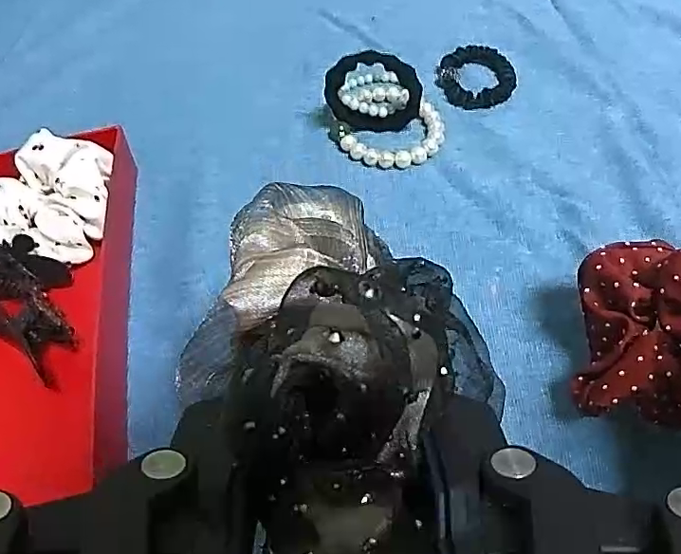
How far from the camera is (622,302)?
199 mm

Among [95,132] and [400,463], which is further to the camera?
[95,132]

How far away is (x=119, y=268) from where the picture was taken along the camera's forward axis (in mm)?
272

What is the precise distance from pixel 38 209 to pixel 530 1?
0.39m

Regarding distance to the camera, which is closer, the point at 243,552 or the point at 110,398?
the point at 243,552

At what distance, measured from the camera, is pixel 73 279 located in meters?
0.28

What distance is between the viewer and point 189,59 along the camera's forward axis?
0.41 m

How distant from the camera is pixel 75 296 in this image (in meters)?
0.28

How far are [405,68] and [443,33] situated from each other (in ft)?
0.38

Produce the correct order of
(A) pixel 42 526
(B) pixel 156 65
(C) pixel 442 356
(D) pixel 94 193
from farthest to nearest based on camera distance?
(B) pixel 156 65 → (D) pixel 94 193 → (C) pixel 442 356 → (A) pixel 42 526

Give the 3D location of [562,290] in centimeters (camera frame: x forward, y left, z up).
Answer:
(25.7, -10.3, -0.8)

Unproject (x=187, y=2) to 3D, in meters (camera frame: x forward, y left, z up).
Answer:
(0.472, 0.140, 0.245)

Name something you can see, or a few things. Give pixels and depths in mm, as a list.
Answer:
- white scrunchie (50,193): 287 mm

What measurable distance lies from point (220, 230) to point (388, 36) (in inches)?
8.09

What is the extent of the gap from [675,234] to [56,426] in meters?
0.31

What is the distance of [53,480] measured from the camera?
0.712 ft

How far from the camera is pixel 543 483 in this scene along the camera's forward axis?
0.08 m

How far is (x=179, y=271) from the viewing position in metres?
0.29
